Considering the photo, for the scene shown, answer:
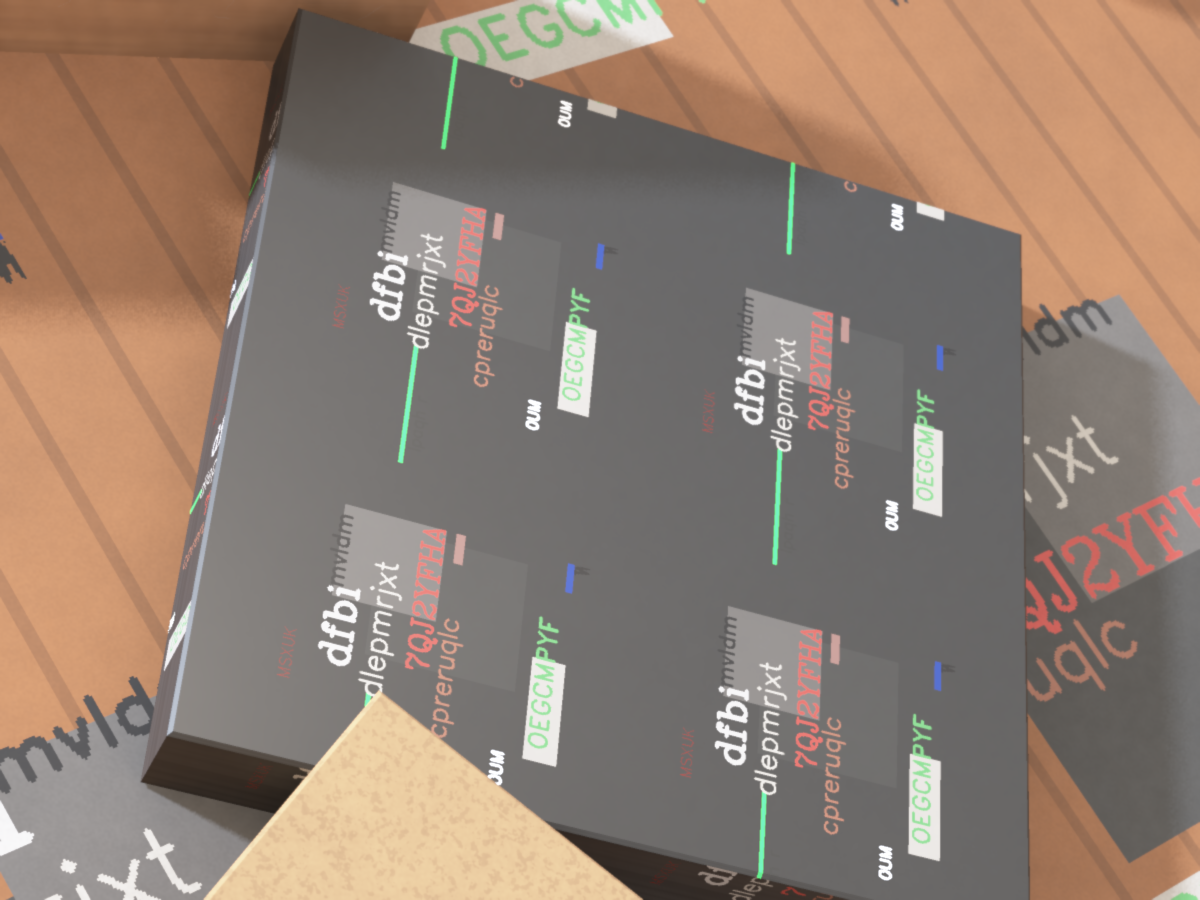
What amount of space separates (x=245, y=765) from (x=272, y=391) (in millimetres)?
78

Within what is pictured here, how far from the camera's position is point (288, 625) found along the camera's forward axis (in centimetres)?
51.7

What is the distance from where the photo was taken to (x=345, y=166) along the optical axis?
0.577 m

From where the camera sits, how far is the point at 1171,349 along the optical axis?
2.195 feet

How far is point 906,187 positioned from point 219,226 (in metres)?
0.172

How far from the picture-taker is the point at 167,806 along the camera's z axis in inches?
20.23

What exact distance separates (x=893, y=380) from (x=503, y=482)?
0.324 feet

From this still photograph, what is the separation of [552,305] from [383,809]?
0.484 feet

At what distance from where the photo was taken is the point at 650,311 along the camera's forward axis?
587mm

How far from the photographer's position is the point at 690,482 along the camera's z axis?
1.864 ft

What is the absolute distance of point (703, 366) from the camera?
0.585 metres

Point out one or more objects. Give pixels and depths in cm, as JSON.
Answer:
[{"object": "box", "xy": [612, 487], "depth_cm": 56.0}]

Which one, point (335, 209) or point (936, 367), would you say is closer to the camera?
point (335, 209)

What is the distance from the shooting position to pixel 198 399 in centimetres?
56.1

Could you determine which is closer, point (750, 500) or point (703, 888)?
point (703, 888)

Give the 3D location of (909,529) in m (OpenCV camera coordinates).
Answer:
(0.064, 0.016, 0.583)

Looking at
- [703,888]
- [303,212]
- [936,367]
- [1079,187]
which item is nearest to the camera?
[703,888]

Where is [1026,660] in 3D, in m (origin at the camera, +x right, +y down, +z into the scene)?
(0.088, 0.043, 0.577)
